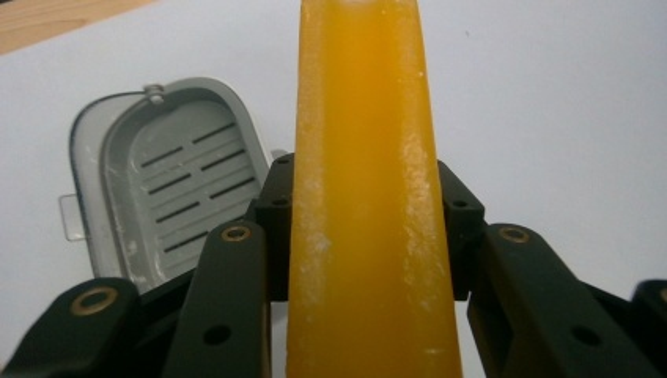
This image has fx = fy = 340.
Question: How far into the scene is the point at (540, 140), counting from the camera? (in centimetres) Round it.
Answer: 25

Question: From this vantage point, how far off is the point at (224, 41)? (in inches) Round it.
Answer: 10

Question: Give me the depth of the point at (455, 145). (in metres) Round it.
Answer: 0.24

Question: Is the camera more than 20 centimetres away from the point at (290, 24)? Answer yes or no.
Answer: Yes

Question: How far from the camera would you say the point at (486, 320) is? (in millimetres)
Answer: 74

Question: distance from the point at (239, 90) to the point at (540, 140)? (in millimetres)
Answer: 217

